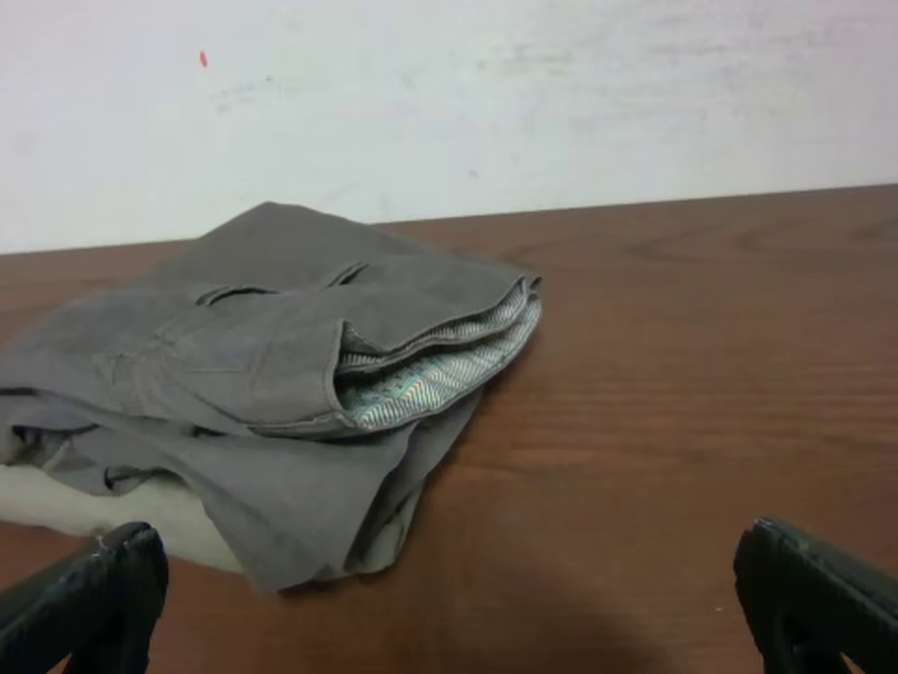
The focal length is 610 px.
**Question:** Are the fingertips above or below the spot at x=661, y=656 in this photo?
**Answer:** In the photo, the fingertips are above the spot at x=661, y=656.

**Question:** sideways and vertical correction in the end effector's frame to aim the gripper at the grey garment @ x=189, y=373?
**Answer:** Shift 11.0 centimetres to the left and 5.2 centimetres down.

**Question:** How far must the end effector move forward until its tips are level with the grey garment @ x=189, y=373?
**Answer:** I'd say 15.0 centimetres.

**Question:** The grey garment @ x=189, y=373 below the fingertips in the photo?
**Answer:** No.

